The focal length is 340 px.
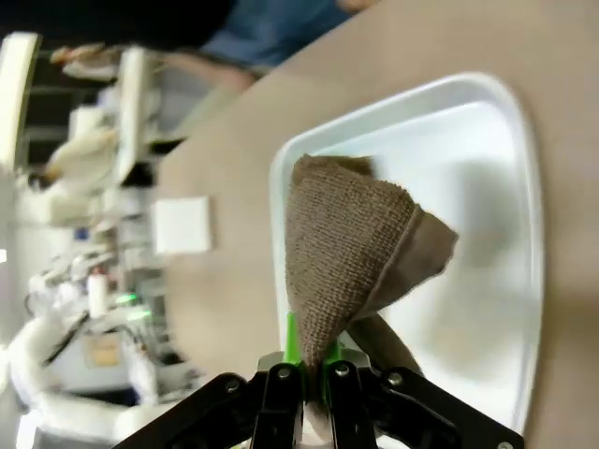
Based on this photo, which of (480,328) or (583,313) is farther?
(480,328)

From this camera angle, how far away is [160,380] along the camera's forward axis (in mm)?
2195

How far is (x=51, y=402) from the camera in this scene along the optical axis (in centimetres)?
66.2

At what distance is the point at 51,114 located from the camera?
4.415 metres

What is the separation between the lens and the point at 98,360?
264.0cm

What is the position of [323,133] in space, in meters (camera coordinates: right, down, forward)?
(0.024, -0.103, 0.347)

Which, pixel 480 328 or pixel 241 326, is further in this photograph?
pixel 241 326

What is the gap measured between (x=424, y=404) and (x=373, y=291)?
0.126ft

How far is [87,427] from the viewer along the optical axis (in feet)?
2.199

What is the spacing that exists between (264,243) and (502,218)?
13.54 inches

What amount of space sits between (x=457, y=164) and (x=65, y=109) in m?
6.266

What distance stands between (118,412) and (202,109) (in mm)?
2894

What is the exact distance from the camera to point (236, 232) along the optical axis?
57.5 cm

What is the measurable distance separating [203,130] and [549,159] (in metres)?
0.645

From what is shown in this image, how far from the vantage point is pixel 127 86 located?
1752mm

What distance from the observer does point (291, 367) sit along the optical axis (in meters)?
0.105

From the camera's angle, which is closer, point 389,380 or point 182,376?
point 389,380

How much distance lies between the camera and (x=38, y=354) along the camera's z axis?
29.06 inches

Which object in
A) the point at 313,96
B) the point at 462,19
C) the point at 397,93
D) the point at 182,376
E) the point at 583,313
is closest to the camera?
the point at 583,313

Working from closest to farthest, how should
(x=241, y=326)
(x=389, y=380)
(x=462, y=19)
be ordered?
(x=389, y=380) < (x=462, y=19) < (x=241, y=326)

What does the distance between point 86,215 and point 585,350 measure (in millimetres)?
5993

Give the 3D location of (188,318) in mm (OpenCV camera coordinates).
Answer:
(-291, 226, 843)

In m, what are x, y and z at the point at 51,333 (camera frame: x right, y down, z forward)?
(-0.744, 0.305, 0.803)
